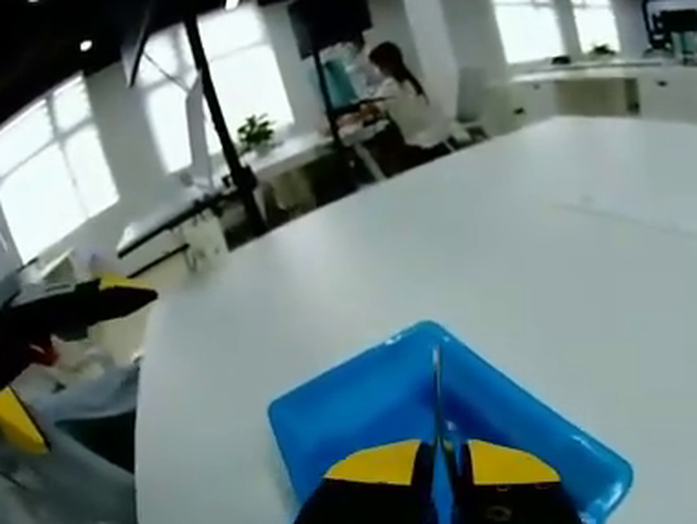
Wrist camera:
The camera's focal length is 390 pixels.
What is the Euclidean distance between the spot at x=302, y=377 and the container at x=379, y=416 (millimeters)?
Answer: About 100 mm apart.
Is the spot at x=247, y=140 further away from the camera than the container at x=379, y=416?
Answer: Yes
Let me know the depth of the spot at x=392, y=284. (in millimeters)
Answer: Close to 419 mm.
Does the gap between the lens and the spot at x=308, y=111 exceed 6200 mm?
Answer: No
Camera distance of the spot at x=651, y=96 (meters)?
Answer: About 1.773 m from the camera.
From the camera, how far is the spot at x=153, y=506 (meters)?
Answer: Depth: 0.235 m.
